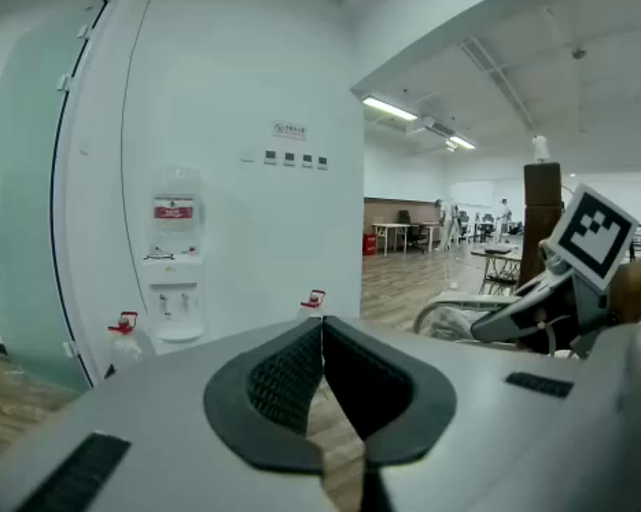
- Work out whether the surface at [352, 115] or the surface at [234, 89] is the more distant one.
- The surface at [352, 115] is farther.
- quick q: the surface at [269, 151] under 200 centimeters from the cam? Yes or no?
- Yes
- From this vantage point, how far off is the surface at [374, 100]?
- About 249 centimeters from the camera.
